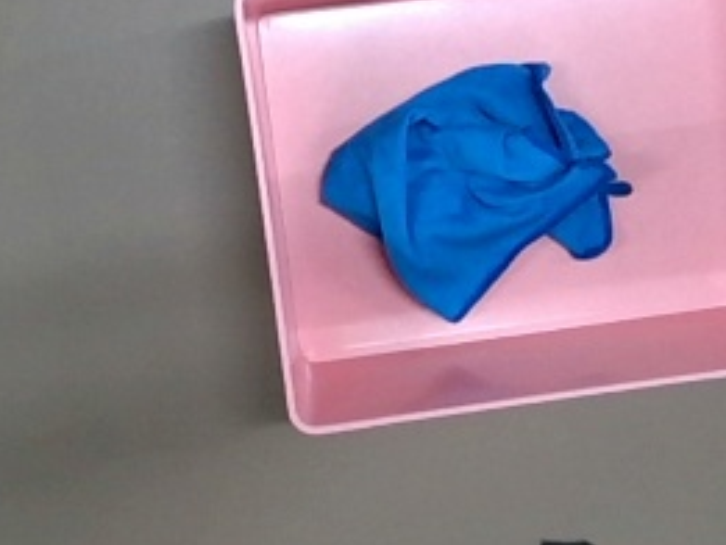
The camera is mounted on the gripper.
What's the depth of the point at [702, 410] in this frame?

Somewhere near 0.710 m.

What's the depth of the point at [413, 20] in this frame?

Somewhere near 0.645 m.

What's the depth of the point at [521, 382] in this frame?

Somewhere near 0.635 m.

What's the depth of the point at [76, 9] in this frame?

Somewhere near 0.626 m.

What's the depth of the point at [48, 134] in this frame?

Somewhere near 0.638 m.

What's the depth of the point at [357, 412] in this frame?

Somewhere near 0.617 m.

